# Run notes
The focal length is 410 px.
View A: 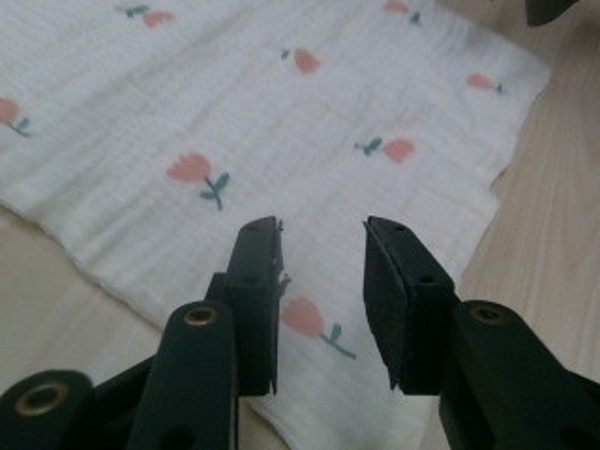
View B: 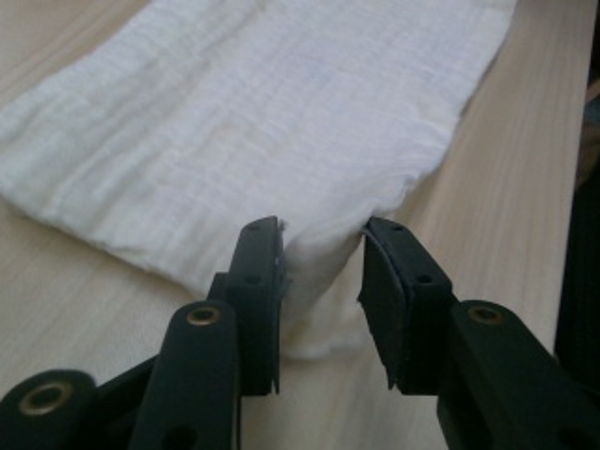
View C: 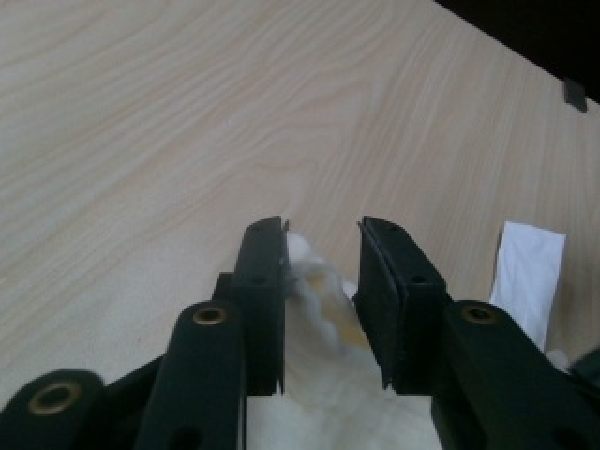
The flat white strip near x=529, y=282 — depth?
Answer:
21.7 cm
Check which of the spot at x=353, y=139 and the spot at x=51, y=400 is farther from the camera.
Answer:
the spot at x=353, y=139
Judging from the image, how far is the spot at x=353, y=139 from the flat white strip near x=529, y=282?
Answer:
12.0 cm
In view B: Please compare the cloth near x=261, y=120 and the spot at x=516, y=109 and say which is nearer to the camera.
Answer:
the cloth near x=261, y=120
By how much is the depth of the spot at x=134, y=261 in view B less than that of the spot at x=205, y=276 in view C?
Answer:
2.3 cm
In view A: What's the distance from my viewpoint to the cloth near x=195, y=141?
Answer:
17.5 cm
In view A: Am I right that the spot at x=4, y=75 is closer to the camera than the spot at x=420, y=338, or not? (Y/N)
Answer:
N
